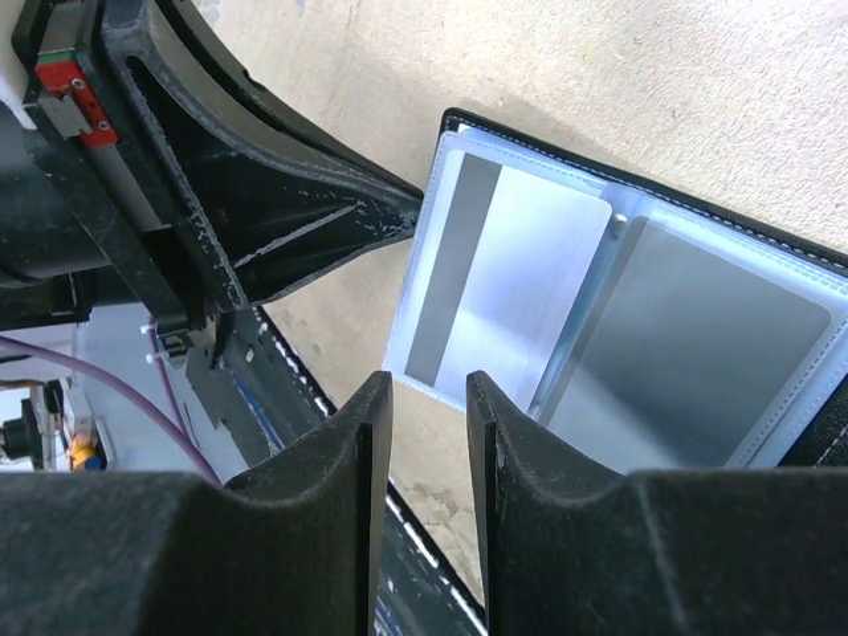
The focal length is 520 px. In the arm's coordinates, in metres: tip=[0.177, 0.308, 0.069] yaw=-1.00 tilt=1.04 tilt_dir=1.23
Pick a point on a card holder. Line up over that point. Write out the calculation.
Card holder: pixel (664, 330)
Going straight down, the gripper lands at: (519, 358)
Offset right in the image ≈ 0.047 m
Offset up in the image ≈ 0.015 m
Image right, in the arm's axes = (cos(yaw), sin(yaw)) = (cos(-1.00), sin(-1.00)) = (0.540, -0.841)
Image up, in the arm's axes = (-sin(yaw), cos(yaw)) = (0.841, 0.540)
Move = offset right * image right + offset up * image up = 0.047 * (0.540, -0.841) + 0.015 * (0.841, 0.540) = (0.038, -0.031) m
Target = tip + move = (0.177, 0.308) + (0.038, -0.031) = (0.215, 0.277) m
Distance to move = sqrt(0.038^2 + (-0.031)^2) = 0.049 m
Lined up already (within 0.02 m)? 0.049 >= 0.02, so no
